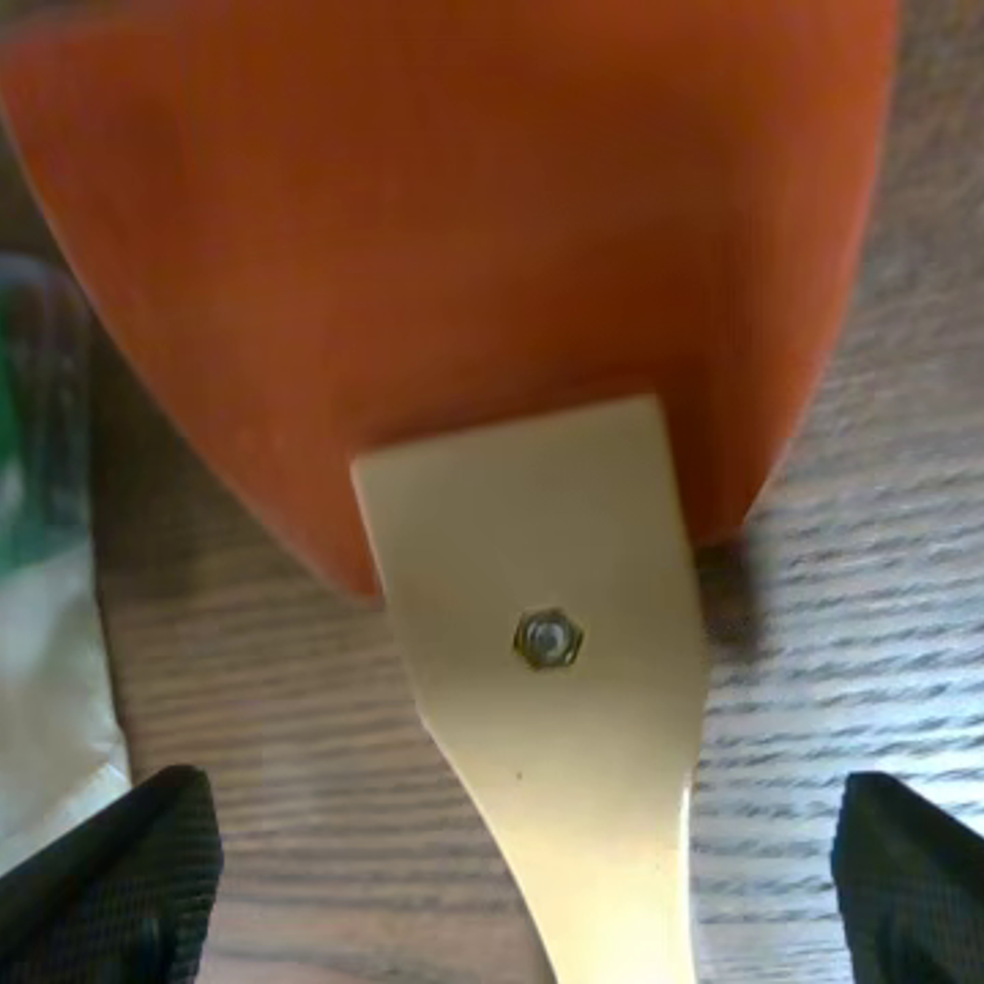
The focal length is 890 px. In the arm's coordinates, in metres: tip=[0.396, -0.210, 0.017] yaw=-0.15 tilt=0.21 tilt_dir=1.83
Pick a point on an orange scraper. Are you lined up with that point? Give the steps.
Orange scraper: at (460, 228)
Where the gripper would land: (522, 769)
Error right in the image ≈ -0.008 m
Error up in the image ≈ 0.061 m
Image right, in the arm's axes = (cos(yaw), sin(yaw)) = (cos(-0.15), sin(-0.15)) = (0.989, -0.149)
Image up, in the arm's axes = (-sin(yaw), cos(yaw)) = (0.149, 0.989)
Move = error right * image right + error up * image up = -0.008 * (0.989, -0.149) + 0.061 * (0.149, 0.989) = (0.001, 0.062) m
Target = tip + move = (0.396, -0.210) + (0.001, 0.062) = (0.397, -0.148) m
Distance to move = sqrt(0.001^2 + 0.062^2) = 0.062 m
Lined up (within 0.02 m)? 0.062 >= 0.02, so no
